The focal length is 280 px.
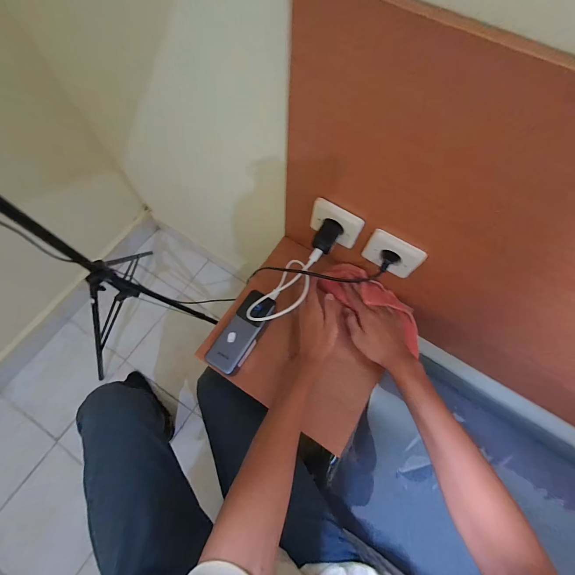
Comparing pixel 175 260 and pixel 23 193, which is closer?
pixel 23 193

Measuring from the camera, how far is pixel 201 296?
1.054m

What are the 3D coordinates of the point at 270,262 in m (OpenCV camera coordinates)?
(-0.035, -0.050, 0.571)

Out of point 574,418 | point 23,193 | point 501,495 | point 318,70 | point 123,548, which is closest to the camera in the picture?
point 318,70

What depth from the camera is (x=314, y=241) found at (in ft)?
1.481

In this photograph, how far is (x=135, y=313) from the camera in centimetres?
107.7

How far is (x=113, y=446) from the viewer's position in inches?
17.59

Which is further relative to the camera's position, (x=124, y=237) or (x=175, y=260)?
(x=175, y=260)

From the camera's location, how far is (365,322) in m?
0.491

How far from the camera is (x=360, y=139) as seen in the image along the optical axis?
32.5cm

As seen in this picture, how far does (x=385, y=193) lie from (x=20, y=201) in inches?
33.37

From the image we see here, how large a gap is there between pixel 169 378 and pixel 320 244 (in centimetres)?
82.4

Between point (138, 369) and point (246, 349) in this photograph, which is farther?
point (138, 369)

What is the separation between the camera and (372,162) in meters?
0.340

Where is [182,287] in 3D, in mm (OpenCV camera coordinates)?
(-407, -1, 1088)

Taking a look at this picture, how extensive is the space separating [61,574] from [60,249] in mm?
935

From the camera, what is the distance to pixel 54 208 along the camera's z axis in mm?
782

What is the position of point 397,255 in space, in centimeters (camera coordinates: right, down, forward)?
(16.7, -4.9, 42.7)

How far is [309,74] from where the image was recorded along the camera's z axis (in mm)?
292

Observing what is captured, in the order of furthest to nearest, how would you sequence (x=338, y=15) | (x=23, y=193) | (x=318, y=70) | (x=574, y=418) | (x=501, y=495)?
(x=23, y=193) → (x=574, y=418) → (x=501, y=495) → (x=318, y=70) → (x=338, y=15)

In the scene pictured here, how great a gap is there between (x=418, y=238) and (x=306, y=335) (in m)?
0.227

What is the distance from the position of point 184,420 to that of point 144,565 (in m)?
0.574

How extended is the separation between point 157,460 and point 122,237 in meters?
0.836
